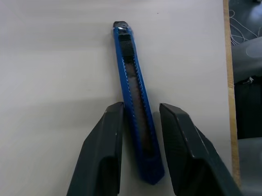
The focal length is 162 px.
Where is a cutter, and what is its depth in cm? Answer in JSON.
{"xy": [127, 61], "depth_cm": 10.8}
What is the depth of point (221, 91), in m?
0.12
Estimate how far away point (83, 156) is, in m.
0.06
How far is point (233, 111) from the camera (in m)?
0.11
